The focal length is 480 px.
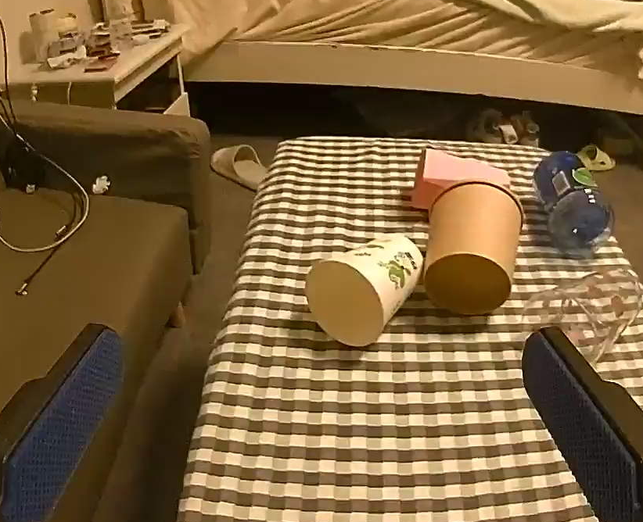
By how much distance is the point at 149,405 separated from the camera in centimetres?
88.3

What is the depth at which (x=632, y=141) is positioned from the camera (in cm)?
162.1

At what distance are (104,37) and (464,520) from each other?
4.427 feet

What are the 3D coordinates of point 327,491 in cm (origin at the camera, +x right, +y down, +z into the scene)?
(0.4, 14.7, 28.1)

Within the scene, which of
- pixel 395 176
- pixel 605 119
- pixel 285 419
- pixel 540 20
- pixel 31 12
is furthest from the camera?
pixel 605 119

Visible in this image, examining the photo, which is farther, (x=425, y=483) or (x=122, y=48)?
(x=122, y=48)

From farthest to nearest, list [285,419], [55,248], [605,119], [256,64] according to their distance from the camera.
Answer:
[605,119], [256,64], [55,248], [285,419]

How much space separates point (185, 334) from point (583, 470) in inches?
40.16

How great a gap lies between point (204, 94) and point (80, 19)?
577mm

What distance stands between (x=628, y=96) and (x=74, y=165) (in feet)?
5.492

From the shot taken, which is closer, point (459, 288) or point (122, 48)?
point (459, 288)

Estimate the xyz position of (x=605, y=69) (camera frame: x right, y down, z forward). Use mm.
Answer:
(951, -601, 1302)

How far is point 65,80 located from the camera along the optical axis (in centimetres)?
96.9

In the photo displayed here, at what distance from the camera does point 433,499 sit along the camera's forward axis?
0.899 feet

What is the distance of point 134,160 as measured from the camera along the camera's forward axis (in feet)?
2.792

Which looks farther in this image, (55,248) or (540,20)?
(540,20)

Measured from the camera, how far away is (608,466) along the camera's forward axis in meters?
0.070

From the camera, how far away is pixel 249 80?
4.871 ft

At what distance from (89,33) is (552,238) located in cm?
130.7

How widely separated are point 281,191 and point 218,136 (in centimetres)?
125.8

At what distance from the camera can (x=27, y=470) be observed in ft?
0.222

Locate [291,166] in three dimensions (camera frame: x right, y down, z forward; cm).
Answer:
(-3.6, -11.3, 57.0)

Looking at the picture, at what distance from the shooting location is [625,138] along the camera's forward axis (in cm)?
162.2
